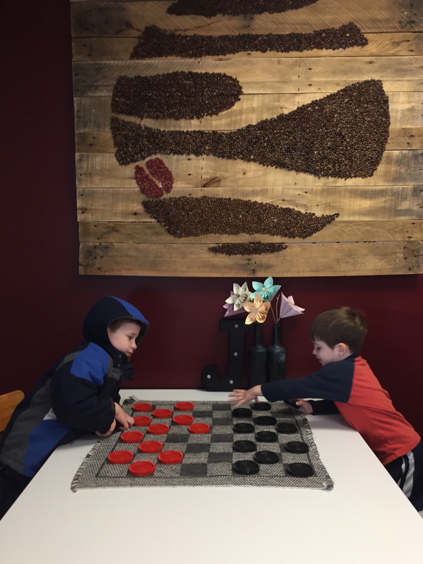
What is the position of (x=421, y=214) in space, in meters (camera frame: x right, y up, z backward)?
(0.76, 0.24, -1.75)

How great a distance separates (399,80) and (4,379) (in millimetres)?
1841

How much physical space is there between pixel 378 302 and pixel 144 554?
1.31 m

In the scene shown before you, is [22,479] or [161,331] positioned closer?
[22,479]

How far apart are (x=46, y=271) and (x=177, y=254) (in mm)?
511

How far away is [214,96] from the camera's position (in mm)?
1726

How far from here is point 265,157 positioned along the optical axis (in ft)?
5.70

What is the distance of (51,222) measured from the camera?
183cm

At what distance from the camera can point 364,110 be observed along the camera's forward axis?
171 cm

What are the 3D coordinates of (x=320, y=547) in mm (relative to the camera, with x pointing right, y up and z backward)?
(185, -450, -822)

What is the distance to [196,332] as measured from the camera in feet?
6.07

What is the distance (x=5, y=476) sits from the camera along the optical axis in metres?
1.24

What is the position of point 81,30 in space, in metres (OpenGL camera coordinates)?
(-0.47, 0.90, -1.73)

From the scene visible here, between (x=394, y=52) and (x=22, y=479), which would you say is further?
(x=394, y=52)

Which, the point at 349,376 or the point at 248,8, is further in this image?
the point at 248,8

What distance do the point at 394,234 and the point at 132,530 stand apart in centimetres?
135

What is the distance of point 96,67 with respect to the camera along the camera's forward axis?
1734mm

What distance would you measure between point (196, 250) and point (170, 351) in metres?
0.41

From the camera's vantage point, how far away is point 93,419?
121 centimetres

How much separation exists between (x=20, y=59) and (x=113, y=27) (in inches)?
14.4

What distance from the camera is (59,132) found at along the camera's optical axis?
5.89 feet
